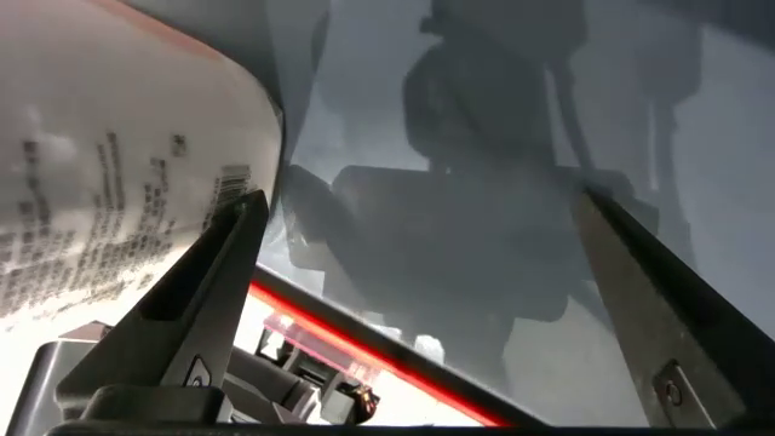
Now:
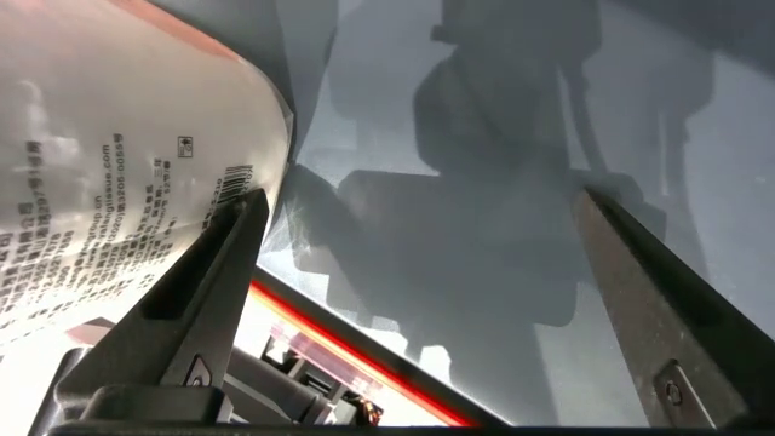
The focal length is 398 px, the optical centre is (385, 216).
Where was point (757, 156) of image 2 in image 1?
[629, 79]
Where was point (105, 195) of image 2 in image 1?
moved
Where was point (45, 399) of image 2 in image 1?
[25, 390]
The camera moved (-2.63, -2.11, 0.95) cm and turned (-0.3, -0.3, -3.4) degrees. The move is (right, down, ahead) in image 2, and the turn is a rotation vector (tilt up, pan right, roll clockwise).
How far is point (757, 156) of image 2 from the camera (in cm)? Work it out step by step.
Same point in image 1: (629, 79)
Lens distortion: small
Corrected for the turn = (629, 79) rotated by (0.3, 0.3, 3.4) degrees = (640, 91)
Shift in x = 640 − 757 = -117 px
Pixels from centre = 640 − 385 = 255 px
Depth = (focal length × move right − pixels from centre × move ahead) / shift = (398 × (-2.63) − 255 × 0.95) / (-117) = (-1046.74 − 242.25) / (-117) = -1288.99 / (-117) = 11.0 cm
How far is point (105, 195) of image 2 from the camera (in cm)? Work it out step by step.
Same point in image 1: it moved, so can't triangulate
Depth by eye ≈ 8.3 cm
